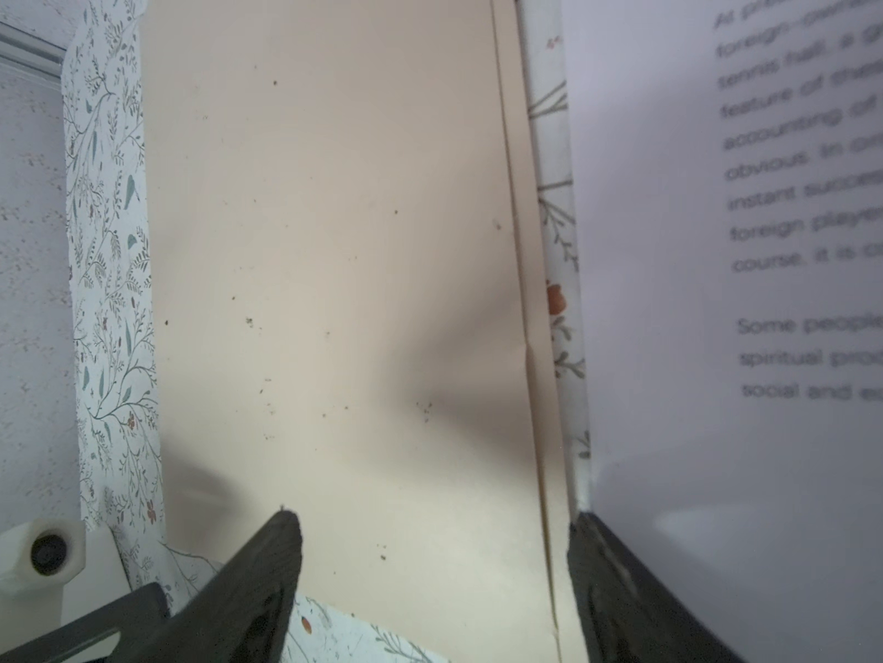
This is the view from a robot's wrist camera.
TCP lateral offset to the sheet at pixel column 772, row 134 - right: 7.2 cm
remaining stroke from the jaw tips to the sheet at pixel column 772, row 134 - 2.3 cm
